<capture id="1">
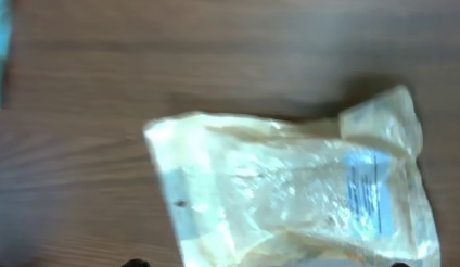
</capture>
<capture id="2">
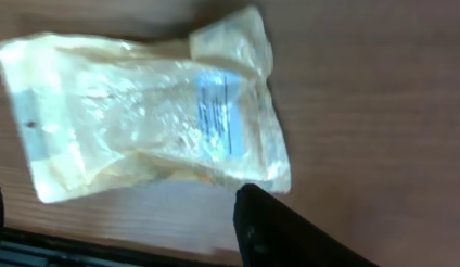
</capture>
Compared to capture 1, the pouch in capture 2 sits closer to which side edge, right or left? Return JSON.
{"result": "left"}

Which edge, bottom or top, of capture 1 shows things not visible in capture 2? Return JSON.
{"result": "top"}

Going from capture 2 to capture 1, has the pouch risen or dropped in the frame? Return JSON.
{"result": "dropped"}

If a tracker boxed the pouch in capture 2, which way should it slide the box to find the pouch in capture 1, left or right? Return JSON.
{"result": "right"}

